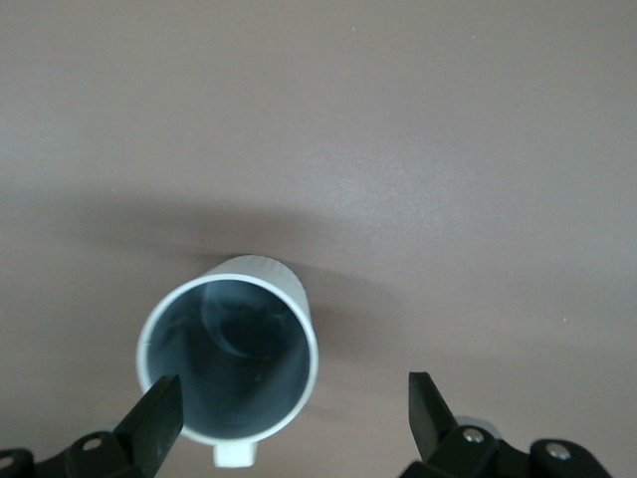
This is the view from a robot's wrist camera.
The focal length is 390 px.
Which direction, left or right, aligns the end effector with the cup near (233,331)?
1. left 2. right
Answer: 1
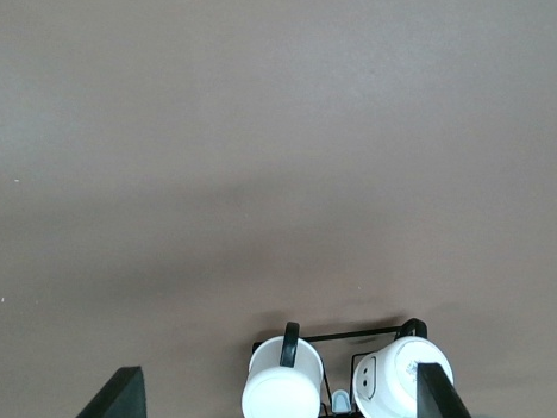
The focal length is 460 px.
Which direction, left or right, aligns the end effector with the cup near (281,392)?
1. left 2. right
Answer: 1
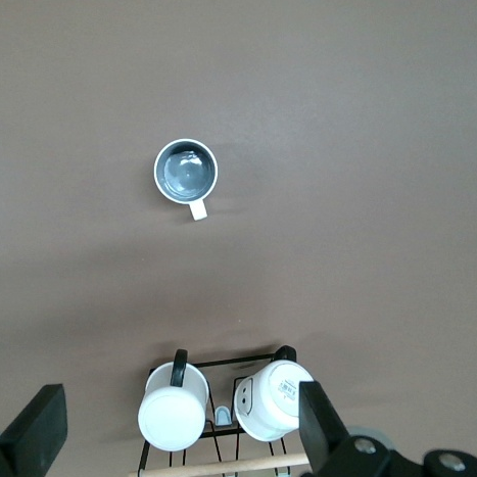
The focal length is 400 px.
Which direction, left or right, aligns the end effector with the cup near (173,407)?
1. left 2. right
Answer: 1
